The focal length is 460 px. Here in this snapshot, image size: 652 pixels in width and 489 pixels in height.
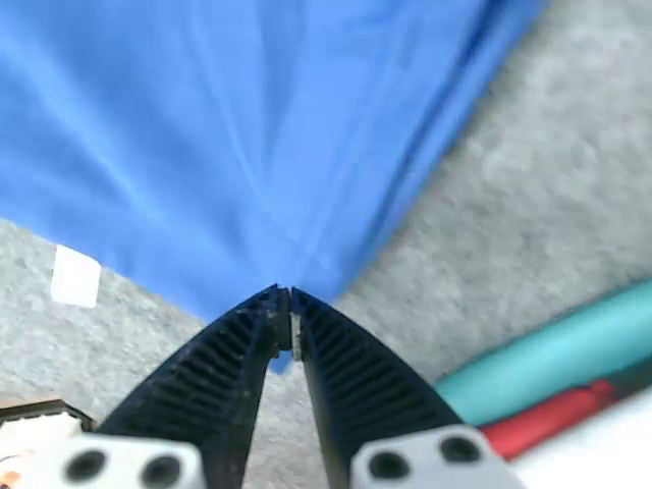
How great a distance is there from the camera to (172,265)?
0.185m

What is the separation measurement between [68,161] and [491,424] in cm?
18.4

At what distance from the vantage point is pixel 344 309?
0.186 meters

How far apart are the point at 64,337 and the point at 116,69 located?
13.6 centimetres

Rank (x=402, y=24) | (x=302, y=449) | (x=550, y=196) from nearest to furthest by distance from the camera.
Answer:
(x=402, y=24), (x=550, y=196), (x=302, y=449)

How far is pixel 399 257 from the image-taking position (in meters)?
0.169

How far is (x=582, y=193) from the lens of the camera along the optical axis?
0.148 meters

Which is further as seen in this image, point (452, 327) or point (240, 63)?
point (452, 327)

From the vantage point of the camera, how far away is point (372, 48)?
0.132 m

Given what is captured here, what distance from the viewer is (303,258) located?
16.8 cm

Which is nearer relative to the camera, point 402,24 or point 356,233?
point 402,24

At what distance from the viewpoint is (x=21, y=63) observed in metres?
0.148

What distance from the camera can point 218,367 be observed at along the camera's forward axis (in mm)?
99

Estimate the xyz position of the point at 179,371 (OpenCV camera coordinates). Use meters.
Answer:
(-0.029, 0.027, 0.096)

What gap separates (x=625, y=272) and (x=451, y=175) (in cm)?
7.1

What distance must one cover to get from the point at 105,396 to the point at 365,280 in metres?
0.158

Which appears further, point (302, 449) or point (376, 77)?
point (302, 449)

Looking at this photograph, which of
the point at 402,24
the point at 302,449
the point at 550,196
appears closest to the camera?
the point at 402,24

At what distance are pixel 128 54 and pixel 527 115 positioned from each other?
122 mm

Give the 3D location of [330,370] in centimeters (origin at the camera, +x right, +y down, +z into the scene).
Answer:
(0.2, 2.9, 10.1)

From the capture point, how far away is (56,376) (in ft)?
0.776

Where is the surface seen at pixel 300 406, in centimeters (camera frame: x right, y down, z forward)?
(-1.0, 8.1, 22.5)

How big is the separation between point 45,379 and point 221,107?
0.600 ft
